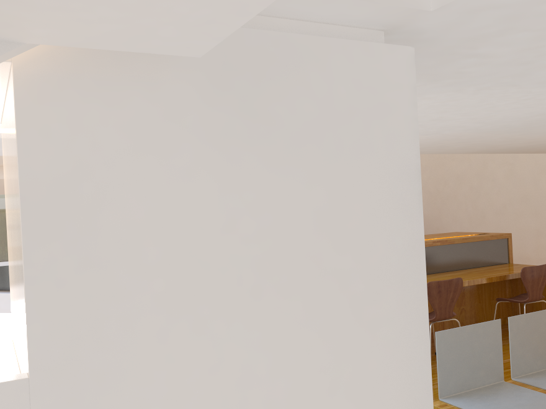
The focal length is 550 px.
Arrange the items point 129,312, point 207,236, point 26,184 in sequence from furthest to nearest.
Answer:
1. point 207,236
2. point 129,312
3. point 26,184

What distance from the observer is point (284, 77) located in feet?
2.01

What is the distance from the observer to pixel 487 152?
2903 millimetres

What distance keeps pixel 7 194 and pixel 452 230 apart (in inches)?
325

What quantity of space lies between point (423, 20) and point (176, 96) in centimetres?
34

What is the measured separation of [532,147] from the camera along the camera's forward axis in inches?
106

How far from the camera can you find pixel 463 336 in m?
2.78

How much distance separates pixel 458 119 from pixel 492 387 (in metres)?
1.80

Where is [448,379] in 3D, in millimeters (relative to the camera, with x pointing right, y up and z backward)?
(866, -867, -2725)

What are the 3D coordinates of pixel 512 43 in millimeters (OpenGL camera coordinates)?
(354, 239, -818)

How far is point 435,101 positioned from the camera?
1275mm

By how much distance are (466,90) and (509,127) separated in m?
0.80

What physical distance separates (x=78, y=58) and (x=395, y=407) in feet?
1.75

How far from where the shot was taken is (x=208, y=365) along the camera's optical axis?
56 cm

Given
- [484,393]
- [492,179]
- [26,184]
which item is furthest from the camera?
[492,179]

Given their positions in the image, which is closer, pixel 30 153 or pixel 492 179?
pixel 30 153

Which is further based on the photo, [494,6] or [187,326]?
[494,6]

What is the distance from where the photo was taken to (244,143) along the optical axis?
0.59 m

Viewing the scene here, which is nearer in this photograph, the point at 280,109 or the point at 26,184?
the point at 26,184

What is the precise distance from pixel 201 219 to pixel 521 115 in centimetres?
132

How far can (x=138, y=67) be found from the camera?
54 cm

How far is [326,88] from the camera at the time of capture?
640 mm

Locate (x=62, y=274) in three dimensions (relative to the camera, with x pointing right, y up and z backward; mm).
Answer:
(-192, -64, -500)
